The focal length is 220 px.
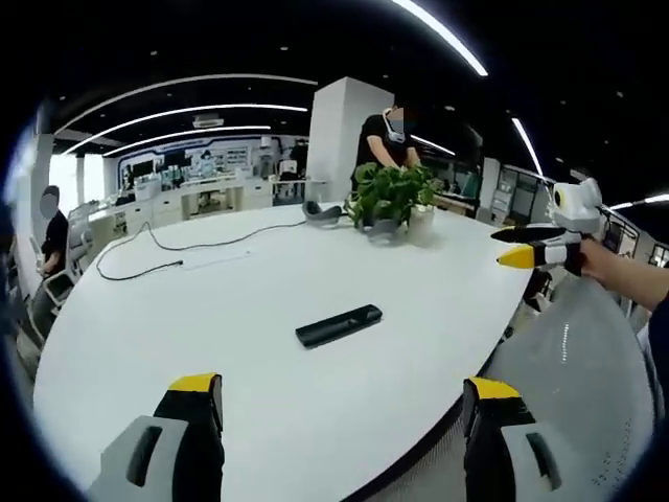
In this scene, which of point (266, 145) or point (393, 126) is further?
point (266, 145)

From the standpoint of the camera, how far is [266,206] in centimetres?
257.9

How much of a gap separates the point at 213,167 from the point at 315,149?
284.4 cm

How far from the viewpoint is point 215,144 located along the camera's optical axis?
163.75 inches

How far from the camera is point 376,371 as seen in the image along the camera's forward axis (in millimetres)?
278

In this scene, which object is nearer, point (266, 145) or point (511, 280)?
point (511, 280)

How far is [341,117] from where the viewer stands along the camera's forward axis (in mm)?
2601

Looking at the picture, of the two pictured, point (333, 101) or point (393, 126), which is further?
point (333, 101)

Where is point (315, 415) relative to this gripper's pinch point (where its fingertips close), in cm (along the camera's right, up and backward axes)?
(-3.4, -11.4, -8.7)

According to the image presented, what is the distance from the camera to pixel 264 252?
590mm

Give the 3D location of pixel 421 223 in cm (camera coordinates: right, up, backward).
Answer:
(25.3, 16.0, -70.9)

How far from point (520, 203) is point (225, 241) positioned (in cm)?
624.5

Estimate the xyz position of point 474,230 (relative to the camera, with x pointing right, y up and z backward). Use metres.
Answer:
(0.717, 0.226, -1.091)

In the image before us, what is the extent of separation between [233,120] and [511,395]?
620.9cm

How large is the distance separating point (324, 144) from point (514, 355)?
139.00 inches

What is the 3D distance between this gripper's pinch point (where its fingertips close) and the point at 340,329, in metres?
0.217

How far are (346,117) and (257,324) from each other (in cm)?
323.3

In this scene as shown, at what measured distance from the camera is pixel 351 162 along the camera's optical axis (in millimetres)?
2973

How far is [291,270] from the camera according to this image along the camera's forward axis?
512 millimetres

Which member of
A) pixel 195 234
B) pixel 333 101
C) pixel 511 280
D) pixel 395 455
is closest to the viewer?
pixel 395 455

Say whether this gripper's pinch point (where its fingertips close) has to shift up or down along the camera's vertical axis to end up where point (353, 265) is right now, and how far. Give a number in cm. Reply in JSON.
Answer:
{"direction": "up", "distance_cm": 6.4}

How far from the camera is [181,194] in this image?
1.869m

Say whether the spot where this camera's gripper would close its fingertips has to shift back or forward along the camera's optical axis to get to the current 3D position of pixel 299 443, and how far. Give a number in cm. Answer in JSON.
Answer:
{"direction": "forward", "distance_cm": 5.2}

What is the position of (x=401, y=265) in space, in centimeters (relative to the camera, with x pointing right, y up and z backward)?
(14.8, 1.5, -58.6)

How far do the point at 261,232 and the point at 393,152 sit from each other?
3.923 feet

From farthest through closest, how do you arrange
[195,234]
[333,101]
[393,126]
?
[333,101] → [393,126] → [195,234]

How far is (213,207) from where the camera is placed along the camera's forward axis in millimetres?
3604
